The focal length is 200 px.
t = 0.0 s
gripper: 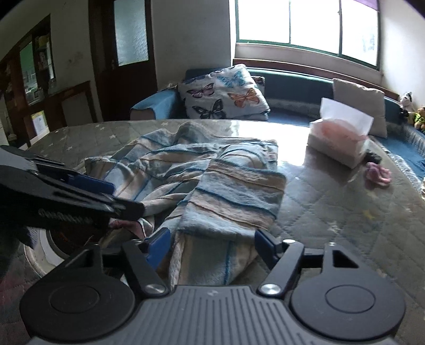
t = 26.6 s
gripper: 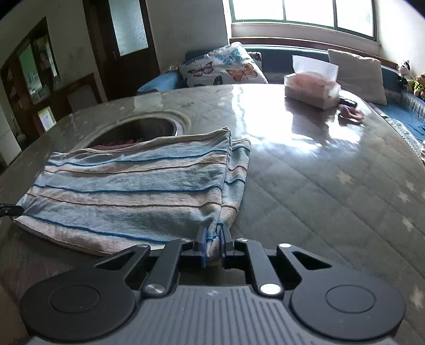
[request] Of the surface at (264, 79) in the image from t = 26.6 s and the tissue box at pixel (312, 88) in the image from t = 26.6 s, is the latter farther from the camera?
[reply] No.
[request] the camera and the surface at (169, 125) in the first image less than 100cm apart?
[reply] Yes.
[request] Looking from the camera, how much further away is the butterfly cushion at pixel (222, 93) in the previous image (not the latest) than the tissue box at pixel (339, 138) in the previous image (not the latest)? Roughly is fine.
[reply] 106cm.
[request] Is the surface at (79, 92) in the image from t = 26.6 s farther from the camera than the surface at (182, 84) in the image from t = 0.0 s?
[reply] Yes.
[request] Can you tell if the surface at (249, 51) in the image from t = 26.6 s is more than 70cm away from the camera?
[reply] Yes.
